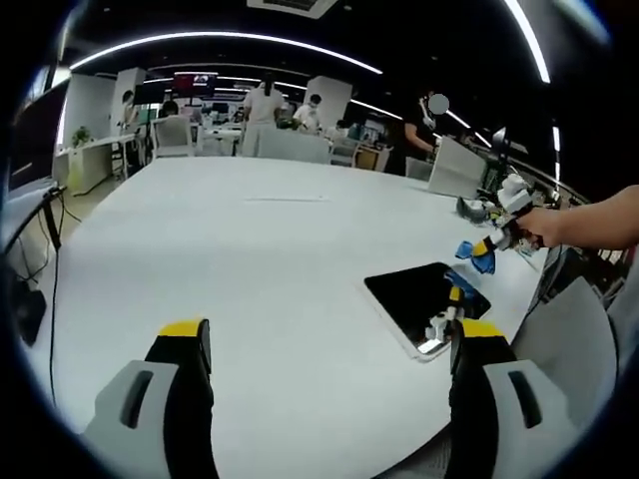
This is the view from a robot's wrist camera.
The cloth located at (479, 260) has a depth from the camera of 14.7 inches.
From the viewpoint of this photo, point (371, 303) is 11.5 inches away.
Out of the white table located at (250, 269) and point (250, 103), the one further from the camera is point (250, 103).
The range from the camera to point (383, 109) is 189.7 inches.
The distance between the lens and point (250, 162) is 40.1 inches.
The distance from the camera to point (353, 58) minus the distance to point (249, 393) comes out to 135.0 inches.
A straight line from point (250, 162) to point (250, 103) would be 65.0 inches long.
Measured from the camera, point (224, 179) is 27.0 inches away.
